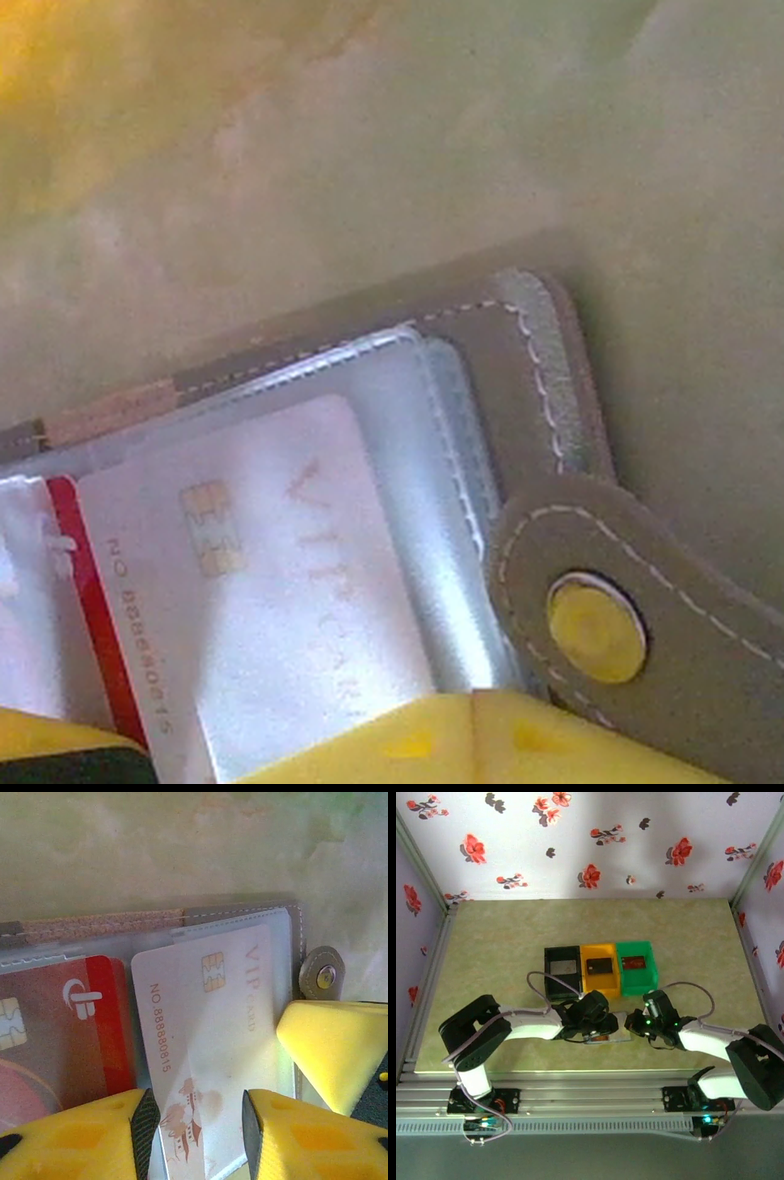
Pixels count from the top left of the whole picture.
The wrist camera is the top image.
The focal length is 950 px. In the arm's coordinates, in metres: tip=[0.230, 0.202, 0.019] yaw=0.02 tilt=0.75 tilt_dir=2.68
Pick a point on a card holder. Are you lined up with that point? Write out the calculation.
Card holder: at (554, 369)
Where the gripper would land if it went straight down: (528, 707)
Error right in the image ≈ 0.005 m
Error up in the image ≈ 0.036 m
Image right, in the arm's axes = (cos(yaw), sin(yaw)) = (cos(0.02), sin(0.02)) = (1.000, 0.020)
Image up, in the arm's axes = (-sin(yaw), cos(yaw)) = (-0.020, 1.000)
Move = error right * image right + error up * image up = 0.005 * (1.000, 0.020) + 0.036 * (-0.020, 1.000) = (0.004, 0.036) m
New position = tip + move = (0.230, 0.202) + (0.004, 0.036) = (0.234, 0.238) m
Length of the move = sqrt(0.004^2 + 0.036^2) = 0.036 m
Lined up (within 0.02 m)? 0.036 >= 0.02, so no
